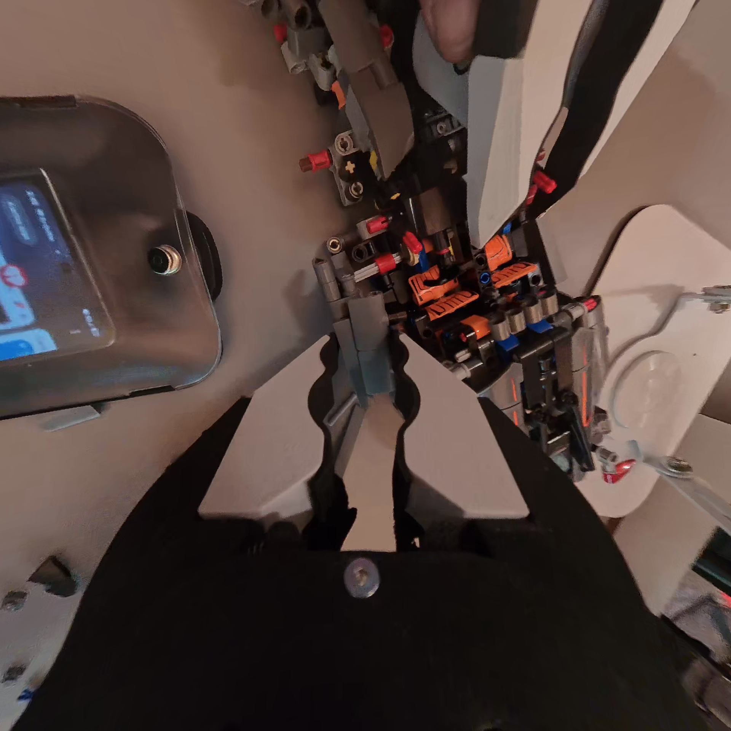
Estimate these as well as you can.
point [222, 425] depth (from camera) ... 83 mm.
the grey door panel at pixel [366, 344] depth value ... 136 mm.
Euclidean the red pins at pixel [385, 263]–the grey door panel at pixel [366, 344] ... 38 mm.
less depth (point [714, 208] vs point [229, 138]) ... Point [229, 138].
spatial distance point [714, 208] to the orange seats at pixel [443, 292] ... 223 mm.
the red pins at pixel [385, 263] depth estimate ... 138 mm.
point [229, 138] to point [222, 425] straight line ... 127 mm.
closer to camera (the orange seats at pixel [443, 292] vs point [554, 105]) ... Point [554, 105].
